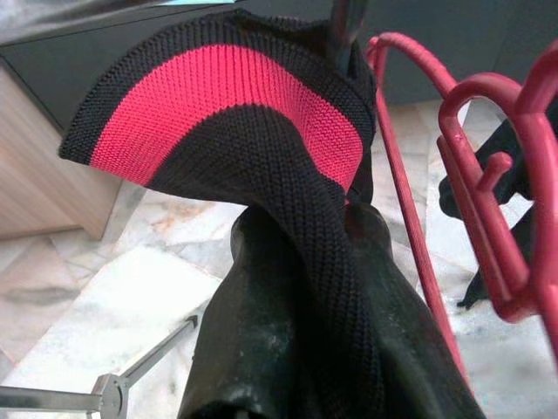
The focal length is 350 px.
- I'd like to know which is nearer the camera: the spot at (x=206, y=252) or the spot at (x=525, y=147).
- the spot at (x=525, y=147)
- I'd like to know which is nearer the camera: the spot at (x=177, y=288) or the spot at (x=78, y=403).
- the spot at (x=78, y=403)
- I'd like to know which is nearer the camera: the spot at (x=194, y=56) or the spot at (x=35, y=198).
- the spot at (x=194, y=56)
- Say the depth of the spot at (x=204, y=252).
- 936 mm
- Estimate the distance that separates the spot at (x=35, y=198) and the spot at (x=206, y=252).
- 437 mm
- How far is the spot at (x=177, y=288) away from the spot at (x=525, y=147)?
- 883 mm
